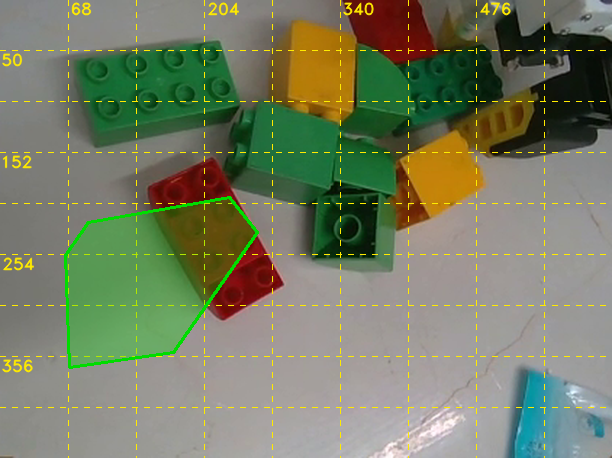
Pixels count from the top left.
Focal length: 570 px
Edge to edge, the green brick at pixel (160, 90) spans 35 mm.
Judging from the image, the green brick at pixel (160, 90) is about 64 mm long.
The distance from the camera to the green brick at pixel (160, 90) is 238 mm.
